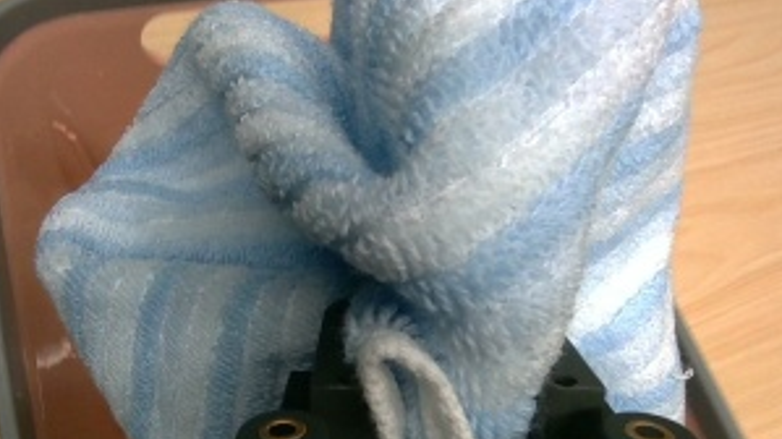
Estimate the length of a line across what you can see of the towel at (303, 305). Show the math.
Actual span ≈ 11.9 cm
Opposite edges: (56, 305), (670, 305)
Span in pixels = 670 − 56 = 614 px
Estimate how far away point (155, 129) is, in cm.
12.0
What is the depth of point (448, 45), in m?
0.075
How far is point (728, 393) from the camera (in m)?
0.275
